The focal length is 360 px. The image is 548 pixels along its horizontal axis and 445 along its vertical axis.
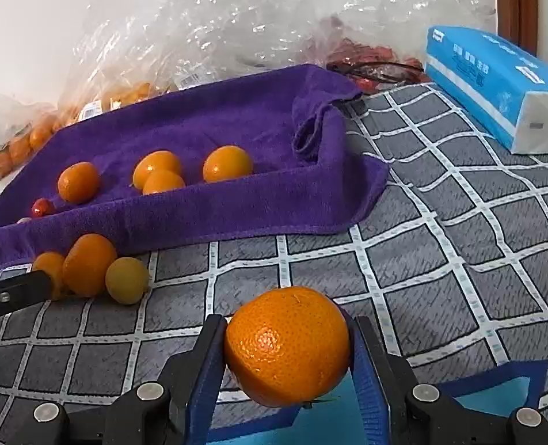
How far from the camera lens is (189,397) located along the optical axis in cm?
7.4

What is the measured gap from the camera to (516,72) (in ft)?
0.650

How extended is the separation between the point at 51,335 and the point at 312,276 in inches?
6.55

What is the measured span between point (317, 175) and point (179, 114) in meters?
0.240

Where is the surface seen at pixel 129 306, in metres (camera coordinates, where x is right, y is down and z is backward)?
(-0.084, 0.048, -0.191)

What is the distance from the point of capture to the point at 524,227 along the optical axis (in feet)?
0.536

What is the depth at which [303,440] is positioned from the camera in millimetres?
114

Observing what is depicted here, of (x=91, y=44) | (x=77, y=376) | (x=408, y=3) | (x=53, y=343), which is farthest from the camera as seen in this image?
(x=91, y=44)

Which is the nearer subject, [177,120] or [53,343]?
[53,343]

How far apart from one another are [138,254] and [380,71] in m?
0.306

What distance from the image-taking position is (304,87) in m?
0.328

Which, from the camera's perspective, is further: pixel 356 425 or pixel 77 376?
pixel 77 376

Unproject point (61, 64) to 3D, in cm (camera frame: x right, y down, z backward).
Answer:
(-35.7, -26.7, -47.3)

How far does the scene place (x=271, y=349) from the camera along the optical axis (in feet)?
0.319

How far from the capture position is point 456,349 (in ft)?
0.418

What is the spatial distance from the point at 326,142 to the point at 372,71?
19.1cm

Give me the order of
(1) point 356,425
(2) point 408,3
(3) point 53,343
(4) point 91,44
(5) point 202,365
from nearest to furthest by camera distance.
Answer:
1. (5) point 202,365
2. (1) point 356,425
3. (3) point 53,343
4. (2) point 408,3
5. (4) point 91,44

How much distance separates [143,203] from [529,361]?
0.220 meters

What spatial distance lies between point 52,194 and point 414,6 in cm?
47.6

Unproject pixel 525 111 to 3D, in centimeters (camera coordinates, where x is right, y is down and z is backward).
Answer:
(17.2, -7.9, -19.0)

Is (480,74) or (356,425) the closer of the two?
(356,425)

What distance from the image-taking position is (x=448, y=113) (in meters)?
0.262

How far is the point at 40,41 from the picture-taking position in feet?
1.453
